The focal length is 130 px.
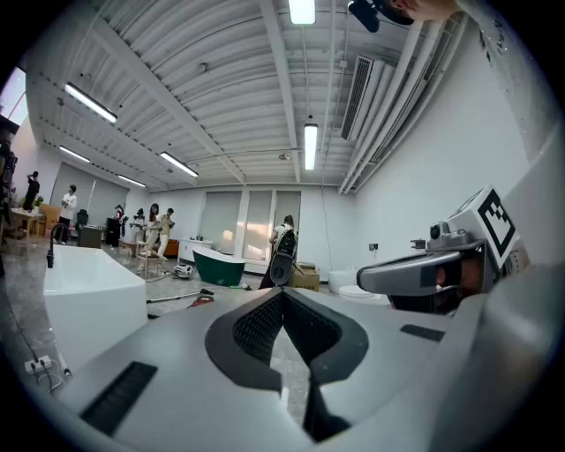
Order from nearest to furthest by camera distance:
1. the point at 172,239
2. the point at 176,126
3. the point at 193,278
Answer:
1. the point at 176,126
2. the point at 193,278
3. the point at 172,239

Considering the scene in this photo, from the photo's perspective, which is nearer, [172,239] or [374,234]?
[374,234]

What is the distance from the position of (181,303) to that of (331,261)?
3366 millimetres

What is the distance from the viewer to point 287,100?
52.78 inches

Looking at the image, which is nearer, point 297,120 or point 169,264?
point 297,120

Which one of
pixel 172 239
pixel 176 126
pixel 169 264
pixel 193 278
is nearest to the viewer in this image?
pixel 176 126

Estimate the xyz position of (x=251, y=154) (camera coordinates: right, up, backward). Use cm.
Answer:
(-70.4, 164.6, -287.3)

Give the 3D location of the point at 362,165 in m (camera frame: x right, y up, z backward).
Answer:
(1.573, 1.142, -2.234)

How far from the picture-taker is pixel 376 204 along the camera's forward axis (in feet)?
7.682

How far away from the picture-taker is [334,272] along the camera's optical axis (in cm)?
282.5

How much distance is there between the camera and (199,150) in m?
2.689

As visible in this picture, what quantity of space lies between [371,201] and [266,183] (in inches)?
111.60

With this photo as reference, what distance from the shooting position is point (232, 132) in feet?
7.197

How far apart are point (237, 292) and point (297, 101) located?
3.321 metres

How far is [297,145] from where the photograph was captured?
7.989 ft

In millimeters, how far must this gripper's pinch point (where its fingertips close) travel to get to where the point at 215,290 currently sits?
2661

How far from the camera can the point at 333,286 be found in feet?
8.863

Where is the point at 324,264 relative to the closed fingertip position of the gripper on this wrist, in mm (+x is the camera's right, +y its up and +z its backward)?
(1158, -1036, -3318)

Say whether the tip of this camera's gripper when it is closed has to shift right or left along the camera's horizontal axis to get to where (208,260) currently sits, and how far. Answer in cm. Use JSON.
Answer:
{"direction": "left", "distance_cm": 148.4}

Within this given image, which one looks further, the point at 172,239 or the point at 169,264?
the point at 172,239

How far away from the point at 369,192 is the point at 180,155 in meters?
4.781

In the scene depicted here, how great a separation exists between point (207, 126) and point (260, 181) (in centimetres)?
212.1

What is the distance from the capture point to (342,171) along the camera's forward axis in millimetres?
3167

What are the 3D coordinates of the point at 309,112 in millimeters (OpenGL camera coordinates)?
(433, 1724, -1678)

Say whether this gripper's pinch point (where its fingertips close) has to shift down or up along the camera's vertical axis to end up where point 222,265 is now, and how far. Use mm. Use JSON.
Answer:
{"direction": "down", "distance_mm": 764}

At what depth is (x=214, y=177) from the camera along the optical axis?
4126 millimetres

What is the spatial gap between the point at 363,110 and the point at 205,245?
477.8 centimetres
